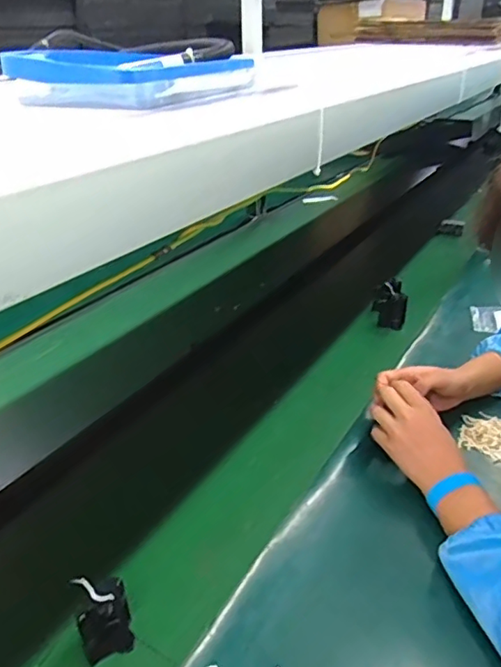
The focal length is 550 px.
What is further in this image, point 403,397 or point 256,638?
point 403,397

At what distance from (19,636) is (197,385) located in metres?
0.380

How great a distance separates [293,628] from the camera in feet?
1.812

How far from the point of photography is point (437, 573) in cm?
60.3

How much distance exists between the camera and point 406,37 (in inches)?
85.91

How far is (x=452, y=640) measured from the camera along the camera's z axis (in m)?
0.546

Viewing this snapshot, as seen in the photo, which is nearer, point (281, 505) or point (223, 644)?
point (223, 644)

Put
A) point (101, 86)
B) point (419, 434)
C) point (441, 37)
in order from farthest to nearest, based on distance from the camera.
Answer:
point (441, 37), point (419, 434), point (101, 86)

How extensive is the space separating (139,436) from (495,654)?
48.5 cm

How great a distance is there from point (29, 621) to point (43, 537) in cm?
9.7

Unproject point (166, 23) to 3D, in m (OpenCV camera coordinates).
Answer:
(-0.250, -0.929, 1.637)

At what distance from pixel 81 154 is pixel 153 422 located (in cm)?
42.2

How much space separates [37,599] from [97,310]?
2.004 feet

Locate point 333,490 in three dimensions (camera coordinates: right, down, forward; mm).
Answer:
(107, 202, 707)

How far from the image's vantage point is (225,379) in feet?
2.913

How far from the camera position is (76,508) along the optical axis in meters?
0.734

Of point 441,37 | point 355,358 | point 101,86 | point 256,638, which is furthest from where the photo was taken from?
point 441,37

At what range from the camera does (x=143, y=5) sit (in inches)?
61.61

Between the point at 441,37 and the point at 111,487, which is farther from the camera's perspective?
the point at 441,37

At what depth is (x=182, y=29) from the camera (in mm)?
1672

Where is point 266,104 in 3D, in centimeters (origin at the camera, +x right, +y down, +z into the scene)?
(1.7, -25.0, 59.7)

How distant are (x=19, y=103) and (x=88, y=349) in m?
0.639

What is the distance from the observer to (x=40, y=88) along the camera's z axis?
1.747 feet
